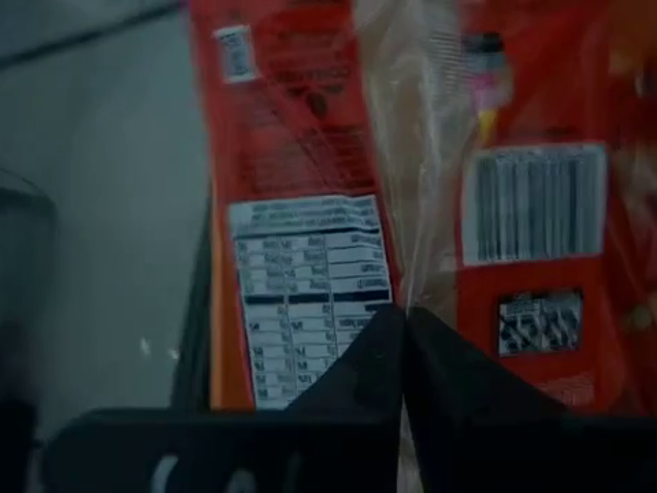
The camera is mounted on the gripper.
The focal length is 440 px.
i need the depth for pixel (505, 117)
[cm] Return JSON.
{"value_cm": 13.6}

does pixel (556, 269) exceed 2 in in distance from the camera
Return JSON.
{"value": true}

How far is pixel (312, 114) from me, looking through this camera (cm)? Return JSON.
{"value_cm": 14.2}

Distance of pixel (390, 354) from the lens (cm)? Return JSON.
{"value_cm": 7.6}

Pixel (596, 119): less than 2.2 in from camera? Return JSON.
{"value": false}

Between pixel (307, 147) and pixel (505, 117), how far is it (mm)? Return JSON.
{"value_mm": 63}

